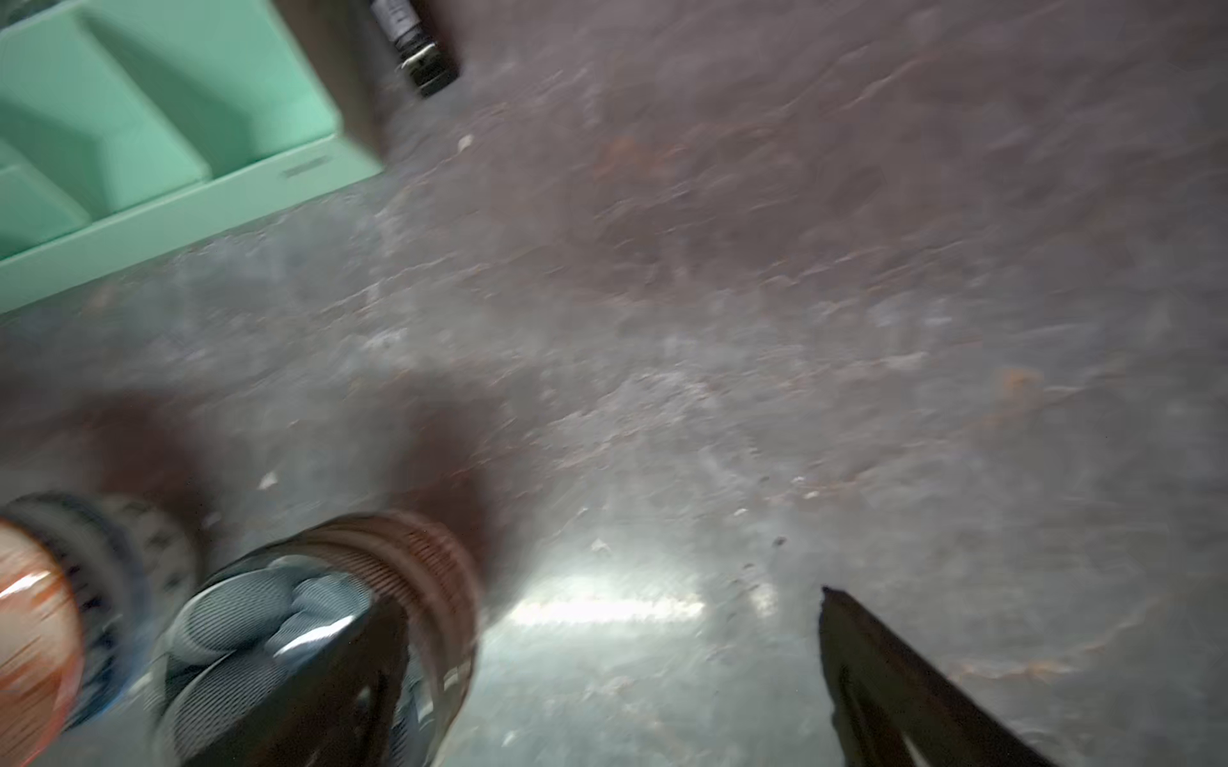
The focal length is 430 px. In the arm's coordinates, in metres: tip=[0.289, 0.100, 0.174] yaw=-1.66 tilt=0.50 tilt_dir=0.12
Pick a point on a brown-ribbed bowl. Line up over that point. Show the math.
Brown-ribbed bowl: at (432, 564)
Spot straight below the gripper: (640, 474)
Offset right in the picture ≈ -0.093 m
Offset up in the picture ≈ -0.027 m
Picture right, in the arm's axes = (cos(yaw), sin(yaw)) = (cos(-1.66), sin(-1.66)) = (-0.089, -0.996)
Picture up, in the arm's axes = (-sin(yaw), cos(yaw)) = (0.996, -0.089)
Move = offset right × picture right + offset up × picture up = -0.093 × (-0.089, -0.996) + (-0.027) × (0.996, -0.089) = (-0.019, 0.095) m
New position = tip + move = (0.289, 0.100) + (-0.019, 0.095) = (0.270, 0.195) m
Length of the move = √((-0.019)² + 0.095²) = 0.097 m
Lined up to begin with (within 0.02 m)? 0.097 ≥ 0.02, so no
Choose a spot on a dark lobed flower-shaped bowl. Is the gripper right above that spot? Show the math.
Dark lobed flower-shaped bowl: at (265, 610)
Spot straight below the gripper: (640, 474)
Offset right in the picture ≈ -0.167 m
Offset up in the picture ≈ -0.046 m
Picture right, in the arm's axes = (cos(yaw), sin(yaw)) = (cos(-1.66), sin(-1.66)) = (-0.089, -0.996)
Picture up, in the arm's axes = (-sin(yaw), cos(yaw)) = (0.996, -0.089)
Move = offset right × picture right + offset up × picture up = -0.167 × (-0.089, -0.996) + (-0.046) × (0.996, -0.089) = (-0.031, 0.170) m
New position = tip + move = (0.289, 0.100) + (-0.031, 0.170) = (0.258, 0.270) m
Length of the move = √((-0.031)² + 0.170²) = 0.173 m
Lined up (within 0.02 m)? 0.173 ≥ 0.02, so no
